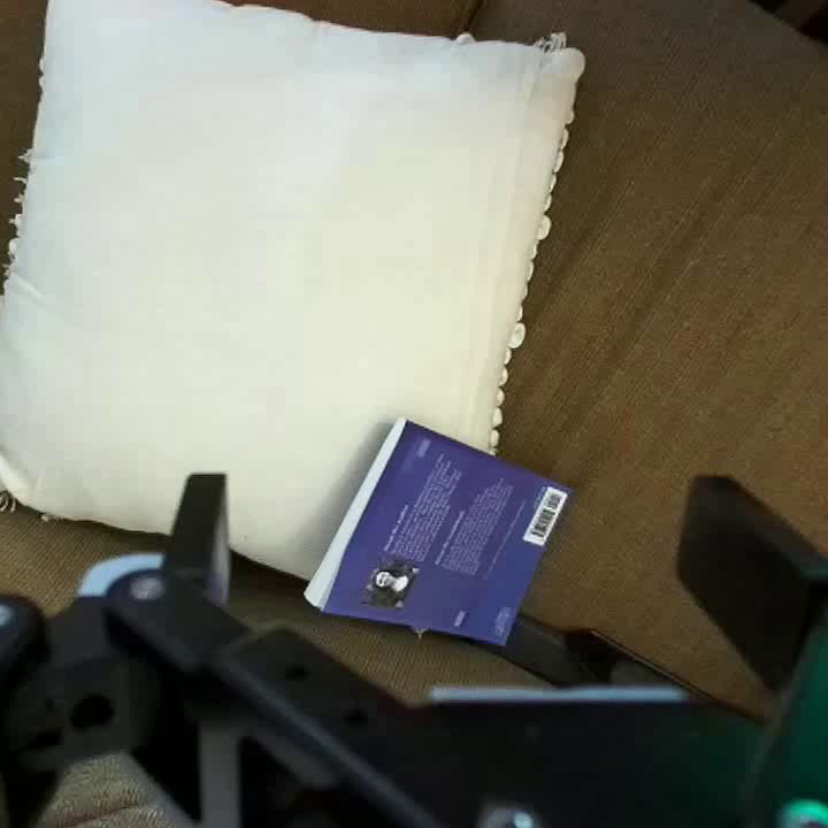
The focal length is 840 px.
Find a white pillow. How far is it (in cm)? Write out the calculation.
Location: (282, 222)
Edges: (17, 223), (519, 324)
Size in the image = √((519 - 17)² + (324 - 223)²) = 512 px
Actual size ≈ 40.5 cm
Depth = focal length × actual size / size in the image = 840 × 40.5 / 512 = 66.4 cm
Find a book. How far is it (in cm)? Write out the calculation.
Location: (436, 550)
Edges: (401, 623), (481, 451)
Size in the image = √((481 - 401)² + (623 - 451)²) = 190 px
Actual size ≈ 15.3 cm
Depth = focal length × actual size / size in the image = 840 × 15.3 / 190 = 67.6 cm
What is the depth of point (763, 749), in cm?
7.7
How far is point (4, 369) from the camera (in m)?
0.68
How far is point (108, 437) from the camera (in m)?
0.66
